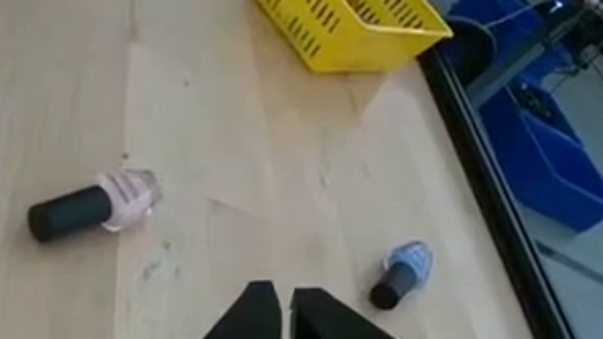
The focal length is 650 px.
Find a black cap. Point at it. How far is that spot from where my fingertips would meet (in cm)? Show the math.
Where the fingertips would meet: pixel (280, 306), depth ≈ 10.9 cm
Black cap: pixel (80, 210), depth ≈ 25.5 cm
Ahead = object depth - fingertip depth = 25.5 - 10.9 = 14.6 cm
Right of the fingertips ≈ -6.4 cm
Down from the fingertips ≈ -1.3 cm
Total distance = √(ahead² + right² + down²) = √(14.6² + (-6.4)² + (-1.3)²) = 16.0 cm
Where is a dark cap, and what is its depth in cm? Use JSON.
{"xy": [396, 283], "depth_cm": 35.0}
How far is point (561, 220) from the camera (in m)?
2.94
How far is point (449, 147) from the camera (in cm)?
54.4
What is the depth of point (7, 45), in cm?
30.9
